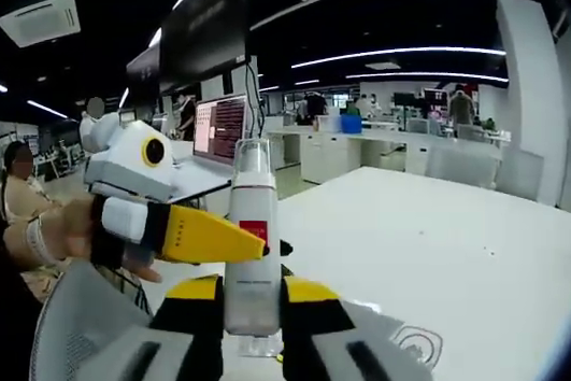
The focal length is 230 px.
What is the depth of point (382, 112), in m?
4.392
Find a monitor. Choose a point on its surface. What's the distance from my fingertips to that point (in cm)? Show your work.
Where the fingertips would meet: pixel (273, 269), depth: about 12.8 cm
Monitor: pixel (219, 117), depth: about 72.8 cm
Ahead = object depth - fingertip depth = 72.8 - 12.8 = 60.0 cm
Right of the fingertips: about -12.7 cm
Down from the fingertips: about -25.3 cm
Total distance = sqrt(ahead^2 + right^2 + down^2) = sqrt(60.0^2 + (-12.7)^2 + (-25.3)^2) = 66.3 cm
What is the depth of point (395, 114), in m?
3.927
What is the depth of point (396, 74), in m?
4.096
